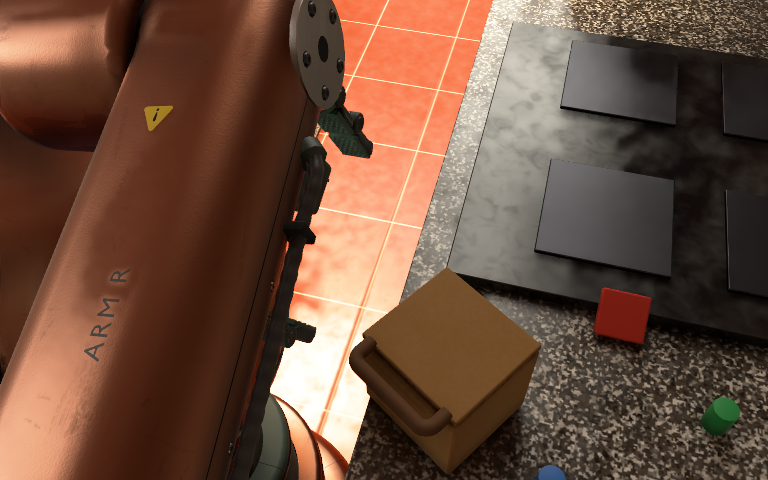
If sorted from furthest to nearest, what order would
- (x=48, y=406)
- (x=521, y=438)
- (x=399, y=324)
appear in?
(x=521, y=438)
(x=399, y=324)
(x=48, y=406)

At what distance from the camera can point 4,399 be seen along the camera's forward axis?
20.7 centimetres

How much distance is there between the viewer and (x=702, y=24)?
4.302 feet

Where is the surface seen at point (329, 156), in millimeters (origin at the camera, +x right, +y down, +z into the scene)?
(-187, -286, 2433)

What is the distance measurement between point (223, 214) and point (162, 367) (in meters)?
0.05

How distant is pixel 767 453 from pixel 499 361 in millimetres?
350

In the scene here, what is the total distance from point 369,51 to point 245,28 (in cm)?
262.2

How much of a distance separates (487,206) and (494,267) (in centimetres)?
10.8

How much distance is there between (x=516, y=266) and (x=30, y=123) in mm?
738

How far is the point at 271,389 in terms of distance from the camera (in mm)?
1896

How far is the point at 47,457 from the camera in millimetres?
193

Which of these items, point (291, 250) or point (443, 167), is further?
point (443, 167)

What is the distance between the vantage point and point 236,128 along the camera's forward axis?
9.33 inches

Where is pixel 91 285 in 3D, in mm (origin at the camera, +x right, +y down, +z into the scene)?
(-89, 14, 216)

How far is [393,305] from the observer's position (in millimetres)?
2055

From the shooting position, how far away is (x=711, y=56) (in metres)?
1.22

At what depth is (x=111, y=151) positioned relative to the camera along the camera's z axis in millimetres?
240

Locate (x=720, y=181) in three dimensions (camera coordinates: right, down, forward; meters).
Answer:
(0.494, -0.086, 1.042)

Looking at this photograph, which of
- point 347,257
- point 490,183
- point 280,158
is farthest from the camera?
point 347,257

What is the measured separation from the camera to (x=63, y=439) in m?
0.19

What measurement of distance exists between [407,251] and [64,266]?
196.1 centimetres

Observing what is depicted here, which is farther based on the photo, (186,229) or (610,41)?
(610,41)

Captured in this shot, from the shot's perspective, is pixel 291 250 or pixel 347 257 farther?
pixel 347 257
